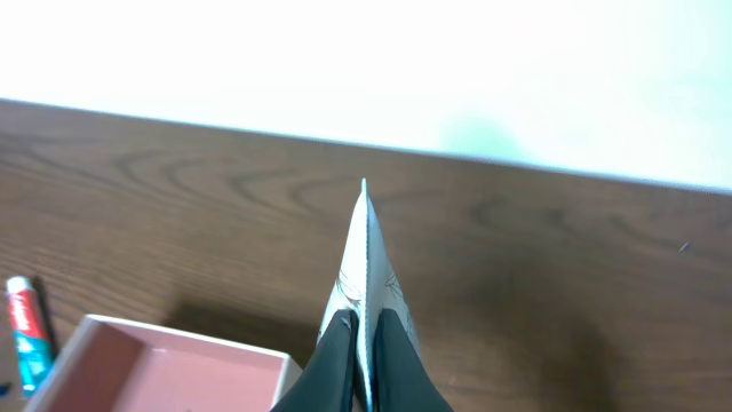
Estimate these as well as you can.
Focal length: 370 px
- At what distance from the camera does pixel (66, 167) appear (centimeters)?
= 56.4
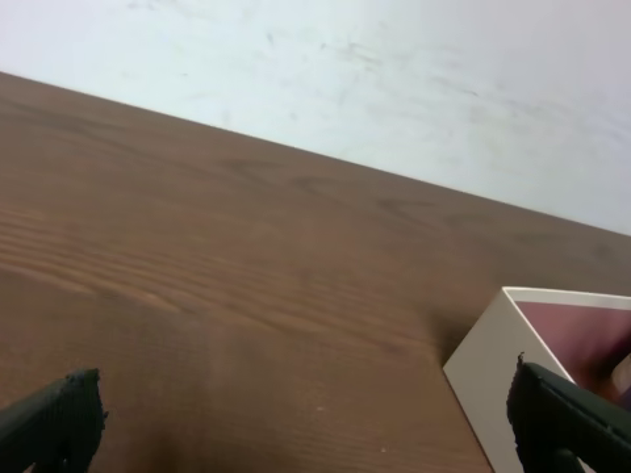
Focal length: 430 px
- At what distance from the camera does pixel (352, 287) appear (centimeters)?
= 39.5
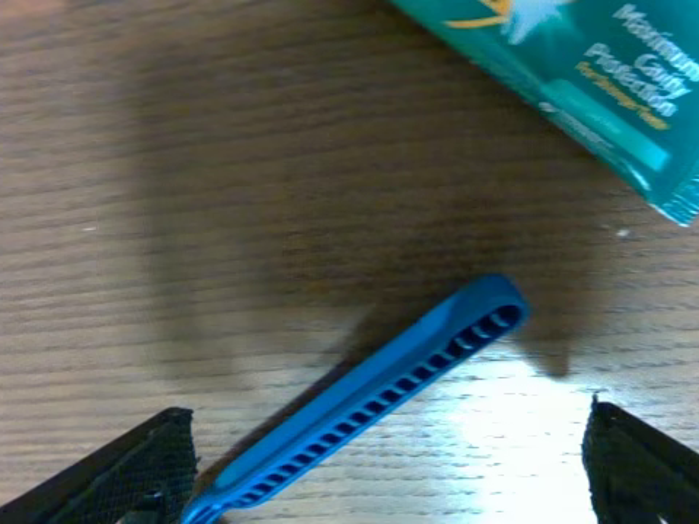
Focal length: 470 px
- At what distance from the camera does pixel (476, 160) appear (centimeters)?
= 9.6
